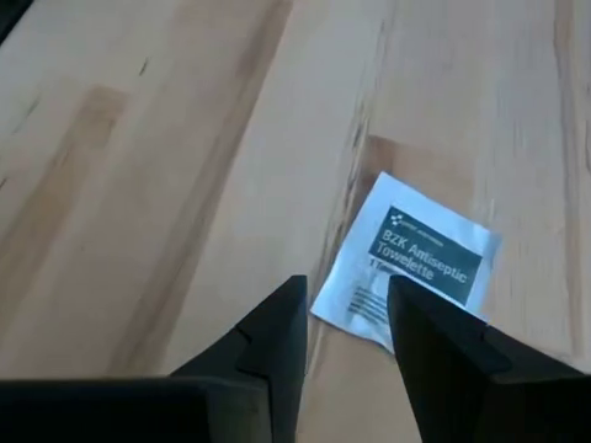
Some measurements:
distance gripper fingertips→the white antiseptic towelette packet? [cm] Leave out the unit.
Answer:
3.4
